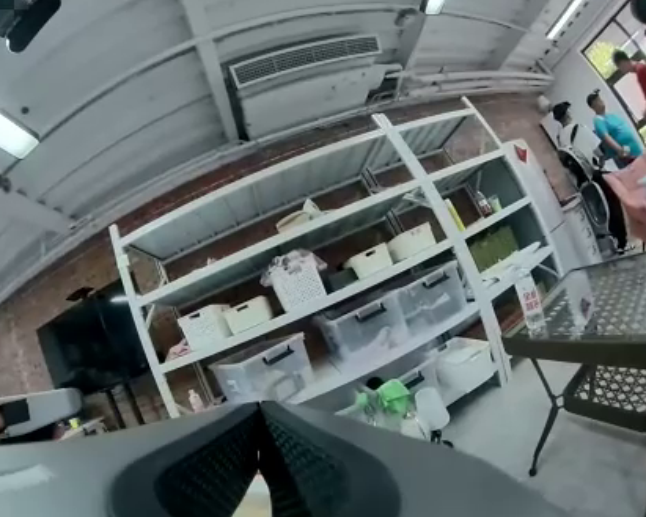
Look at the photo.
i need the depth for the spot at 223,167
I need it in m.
That's 2.104 m.
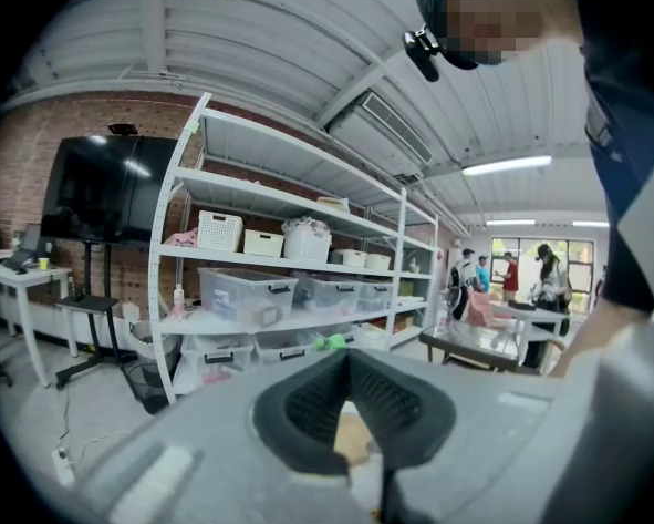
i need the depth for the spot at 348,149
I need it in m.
That's 1.871 m.
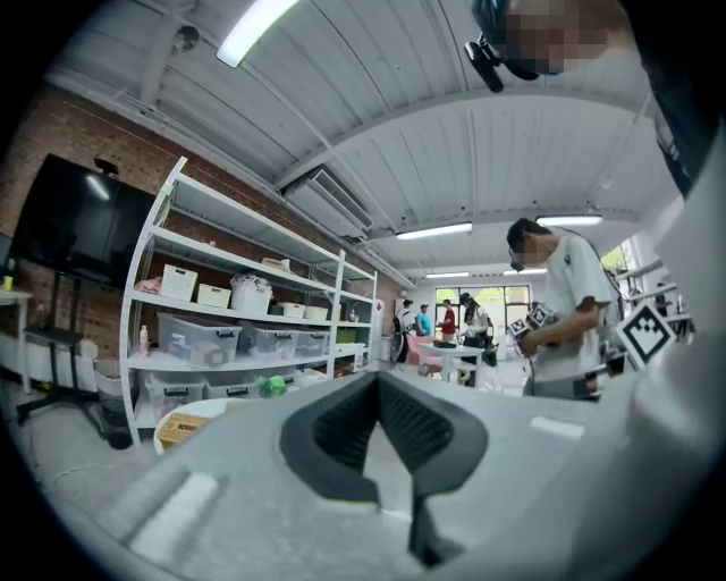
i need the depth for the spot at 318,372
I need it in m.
That's 1.884 m.
